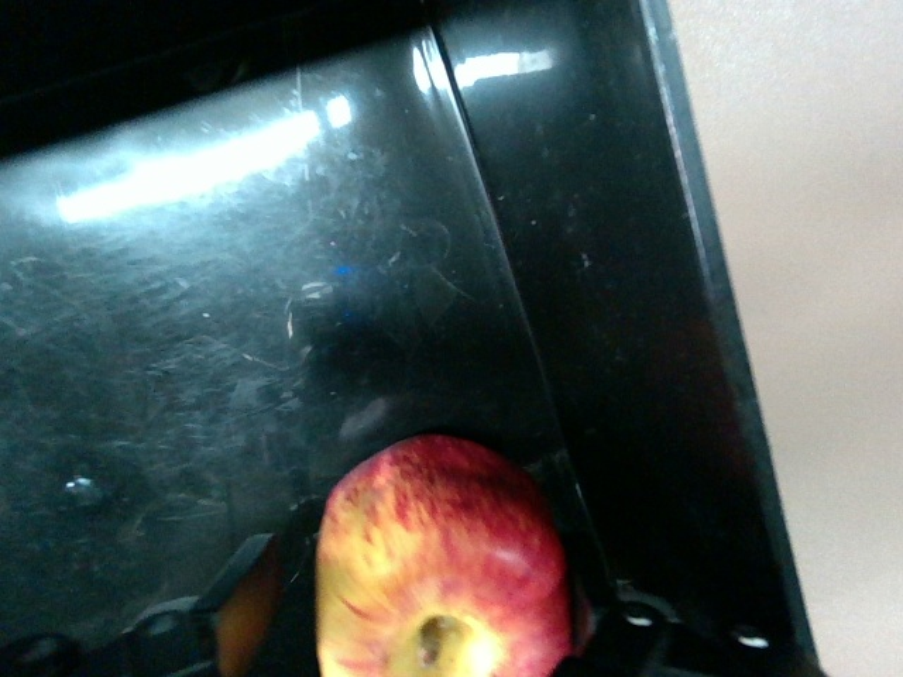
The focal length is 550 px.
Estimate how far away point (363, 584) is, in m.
0.116
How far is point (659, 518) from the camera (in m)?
0.142
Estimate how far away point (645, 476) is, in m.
0.140
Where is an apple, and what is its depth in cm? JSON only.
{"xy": [439, 562], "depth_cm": 11.3}
